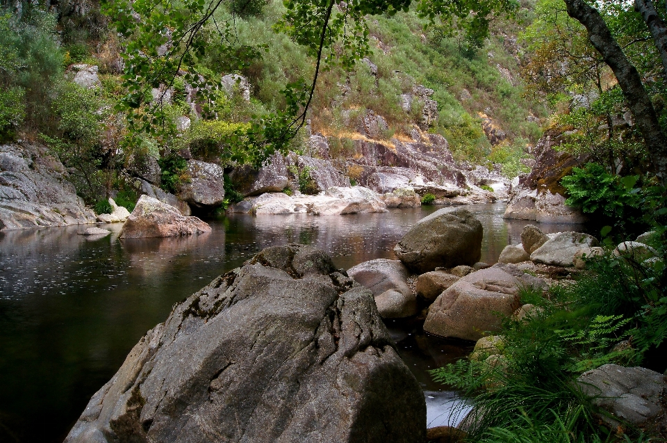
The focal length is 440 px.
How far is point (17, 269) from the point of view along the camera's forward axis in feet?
34.3

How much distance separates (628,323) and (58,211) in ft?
72.4

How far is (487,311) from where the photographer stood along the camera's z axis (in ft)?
19.3

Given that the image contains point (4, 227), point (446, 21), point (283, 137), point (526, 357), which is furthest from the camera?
point (4, 227)

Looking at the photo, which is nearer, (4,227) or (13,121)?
(4,227)

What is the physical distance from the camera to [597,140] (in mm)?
14938

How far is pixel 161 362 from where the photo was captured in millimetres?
3020

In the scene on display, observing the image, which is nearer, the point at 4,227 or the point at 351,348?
the point at 351,348

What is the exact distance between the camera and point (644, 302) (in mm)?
3551

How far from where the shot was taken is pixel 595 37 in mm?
3012

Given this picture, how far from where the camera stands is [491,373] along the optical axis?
3.41 metres

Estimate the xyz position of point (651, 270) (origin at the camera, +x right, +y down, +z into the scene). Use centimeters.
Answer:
(237, 37, 327)

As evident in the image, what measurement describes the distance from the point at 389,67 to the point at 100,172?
3848 centimetres

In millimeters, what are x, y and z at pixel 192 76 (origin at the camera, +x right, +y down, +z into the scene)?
(-1251, -1291, 3902)

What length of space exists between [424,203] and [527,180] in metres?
13.2

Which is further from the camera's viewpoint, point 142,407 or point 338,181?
point 338,181

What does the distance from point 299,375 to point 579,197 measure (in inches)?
681

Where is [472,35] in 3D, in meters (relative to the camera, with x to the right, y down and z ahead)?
(1.69, -2.25, 5.31)

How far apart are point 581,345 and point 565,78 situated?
9405 millimetres

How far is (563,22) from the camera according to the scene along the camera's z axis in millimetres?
15695

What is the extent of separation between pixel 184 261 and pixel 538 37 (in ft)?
44.8

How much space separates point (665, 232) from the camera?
266cm

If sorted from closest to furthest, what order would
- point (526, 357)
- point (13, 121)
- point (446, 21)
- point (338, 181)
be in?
point (526, 357)
point (446, 21)
point (13, 121)
point (338, 181)
